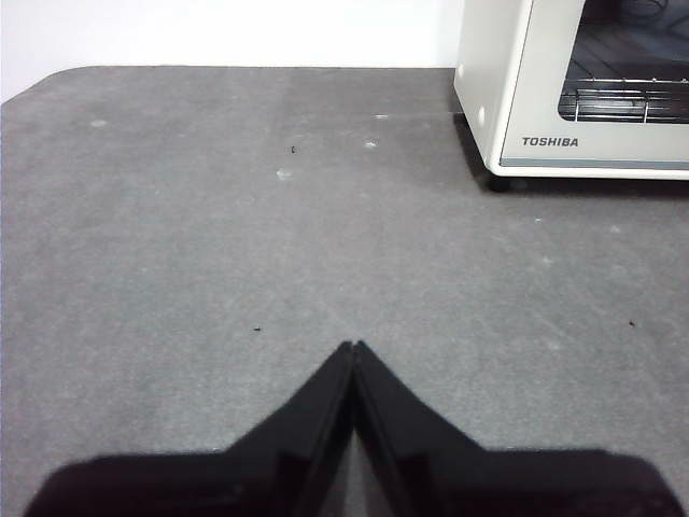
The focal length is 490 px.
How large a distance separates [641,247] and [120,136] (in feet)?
1.553

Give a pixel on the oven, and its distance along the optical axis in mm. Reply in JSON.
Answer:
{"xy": [571, 97], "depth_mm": 345}

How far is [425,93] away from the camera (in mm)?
607

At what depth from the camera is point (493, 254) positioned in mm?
340

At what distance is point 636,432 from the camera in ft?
0.752

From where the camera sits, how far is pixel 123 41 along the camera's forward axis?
26.21 inches

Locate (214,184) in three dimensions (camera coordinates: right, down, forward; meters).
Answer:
(-0.117, -0.063, 0.415)

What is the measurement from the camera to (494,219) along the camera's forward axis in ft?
1.239

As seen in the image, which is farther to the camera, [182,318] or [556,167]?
[556,167]

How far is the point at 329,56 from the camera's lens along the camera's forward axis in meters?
0.686

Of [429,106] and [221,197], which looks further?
[429,106]

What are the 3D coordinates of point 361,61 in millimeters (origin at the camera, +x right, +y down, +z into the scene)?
(12, -279, 692)

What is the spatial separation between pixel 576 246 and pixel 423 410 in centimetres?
29.8

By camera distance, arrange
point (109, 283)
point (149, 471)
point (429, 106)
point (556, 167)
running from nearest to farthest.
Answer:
point (149, 471) < point (109, 283) < point (556, 167) < point (429, 106)

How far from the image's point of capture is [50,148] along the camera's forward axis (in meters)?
0.468

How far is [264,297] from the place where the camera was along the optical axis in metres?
0.301

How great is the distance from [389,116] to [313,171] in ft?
0.500

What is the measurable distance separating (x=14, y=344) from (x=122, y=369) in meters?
0.068
